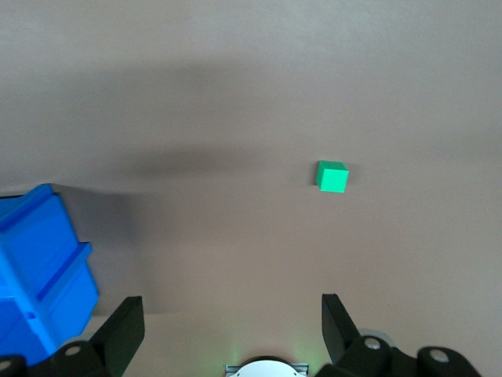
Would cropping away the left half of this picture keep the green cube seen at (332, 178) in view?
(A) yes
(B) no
A
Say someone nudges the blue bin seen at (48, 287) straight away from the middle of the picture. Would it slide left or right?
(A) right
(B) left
B
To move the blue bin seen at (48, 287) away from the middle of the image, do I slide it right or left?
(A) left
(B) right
A
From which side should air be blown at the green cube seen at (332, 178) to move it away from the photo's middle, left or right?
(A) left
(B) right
A
